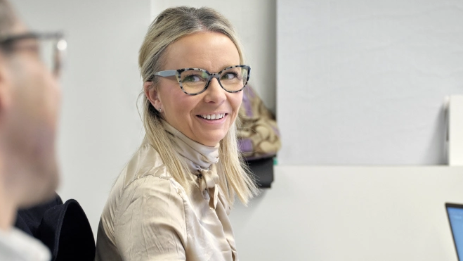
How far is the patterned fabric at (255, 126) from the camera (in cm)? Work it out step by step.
Opposite edges: (248, 84), (262, 157)
True size: about 28.2 cm
Size in pixels = sqrt((262 - 248)^2 + (157 - 84)^2) = 74 px
Focal length: about 650 px
Depth = focal length * true size / size in pixels = 650 * 28.2 / 74 = 247.7 cm
